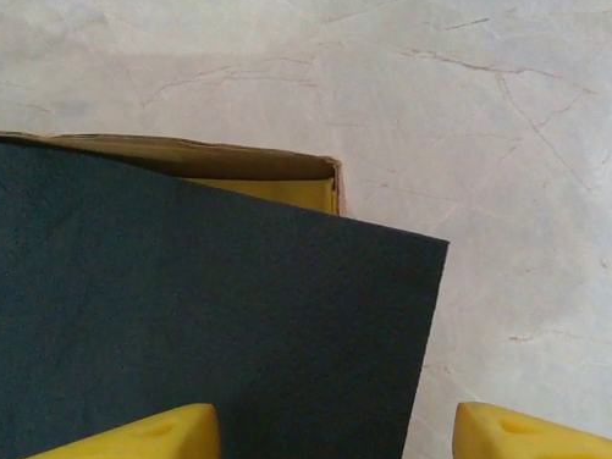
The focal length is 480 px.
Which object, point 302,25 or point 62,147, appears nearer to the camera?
point 62,147

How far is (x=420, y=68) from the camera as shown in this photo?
0.164 meters

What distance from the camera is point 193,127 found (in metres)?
0.168

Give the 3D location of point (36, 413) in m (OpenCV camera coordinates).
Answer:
(-0.065, 0.044, 0.116)

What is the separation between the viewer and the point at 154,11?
17.7 centimetres

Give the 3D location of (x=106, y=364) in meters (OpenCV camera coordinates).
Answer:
(-0.045, 0.031, 0.110)

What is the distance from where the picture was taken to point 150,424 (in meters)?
0.081

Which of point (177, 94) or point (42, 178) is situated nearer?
point (42, 178)

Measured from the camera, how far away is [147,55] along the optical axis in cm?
17.4

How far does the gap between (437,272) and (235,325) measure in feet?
0.137

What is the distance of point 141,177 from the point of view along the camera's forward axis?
0.371 ft

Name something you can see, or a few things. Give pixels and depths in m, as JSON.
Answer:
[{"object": "black sheet", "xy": [169, 308], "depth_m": 0.104}]

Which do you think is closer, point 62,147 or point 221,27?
point 62,147

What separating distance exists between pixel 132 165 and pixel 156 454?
7.0cm

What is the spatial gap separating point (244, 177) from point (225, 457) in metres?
0.066

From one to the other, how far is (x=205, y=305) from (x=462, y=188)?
0.315 feet

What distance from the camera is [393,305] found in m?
0.084

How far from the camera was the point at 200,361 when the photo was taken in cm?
10.0
